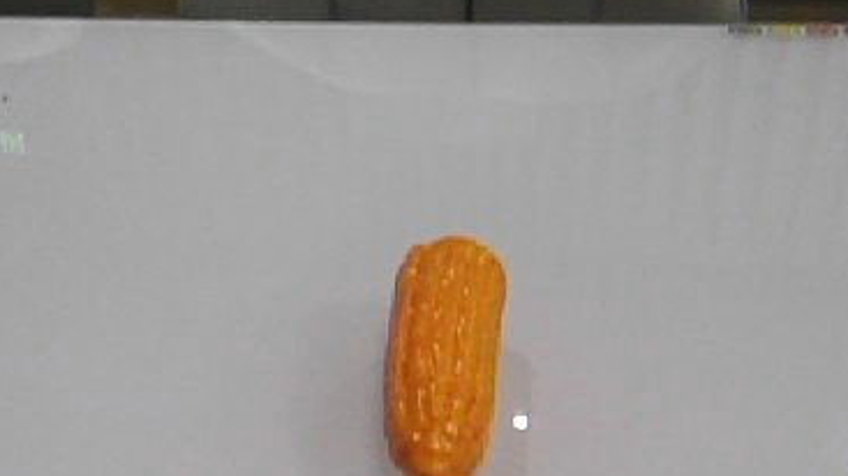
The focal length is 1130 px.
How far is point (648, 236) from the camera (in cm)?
56.8
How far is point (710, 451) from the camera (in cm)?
41.6
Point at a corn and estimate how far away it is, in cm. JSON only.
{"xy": [451, 278], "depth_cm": 44.3}
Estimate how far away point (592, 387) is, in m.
0.45
